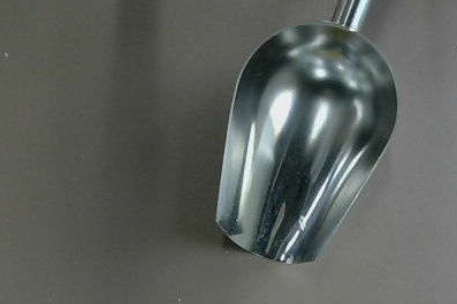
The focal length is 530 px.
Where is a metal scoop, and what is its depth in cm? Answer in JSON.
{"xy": [305, 164], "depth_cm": 32.8}
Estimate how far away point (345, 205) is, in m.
0.333
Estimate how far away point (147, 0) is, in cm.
35.6
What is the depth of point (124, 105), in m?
0.352
